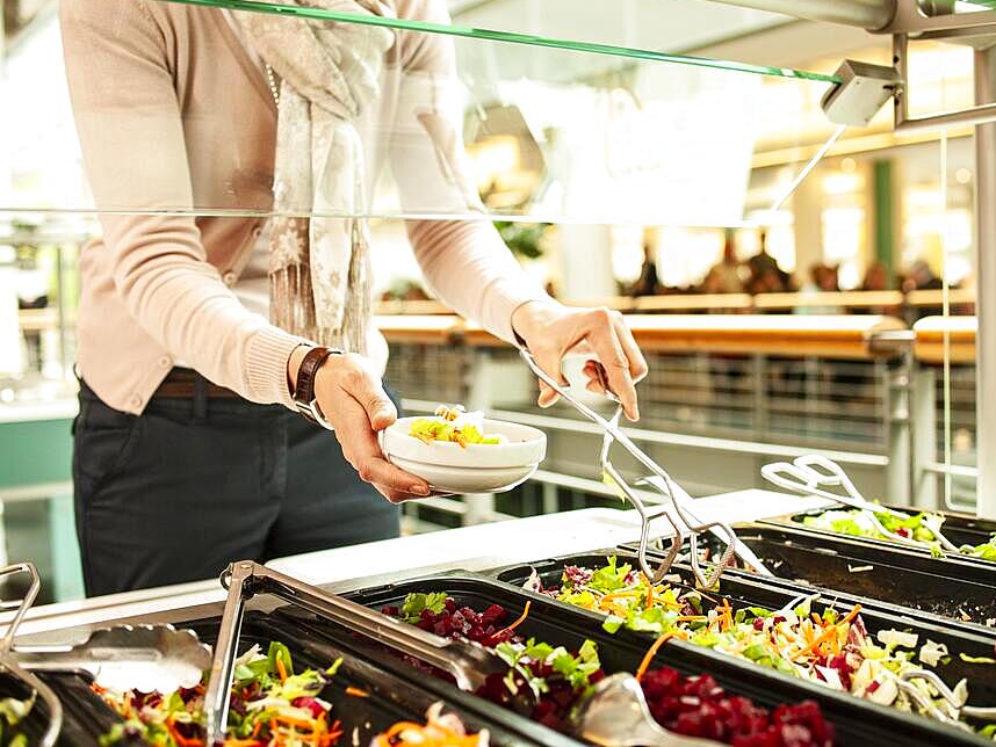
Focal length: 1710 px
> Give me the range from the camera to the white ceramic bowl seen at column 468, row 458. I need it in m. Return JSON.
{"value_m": 1.41}
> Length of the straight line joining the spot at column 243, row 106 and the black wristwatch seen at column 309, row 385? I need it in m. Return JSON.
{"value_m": 0.26}
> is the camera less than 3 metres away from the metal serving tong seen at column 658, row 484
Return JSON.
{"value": true}
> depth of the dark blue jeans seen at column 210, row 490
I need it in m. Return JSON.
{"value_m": 1.79}
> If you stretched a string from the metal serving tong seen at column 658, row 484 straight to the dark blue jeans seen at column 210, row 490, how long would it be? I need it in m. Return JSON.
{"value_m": 0.52}
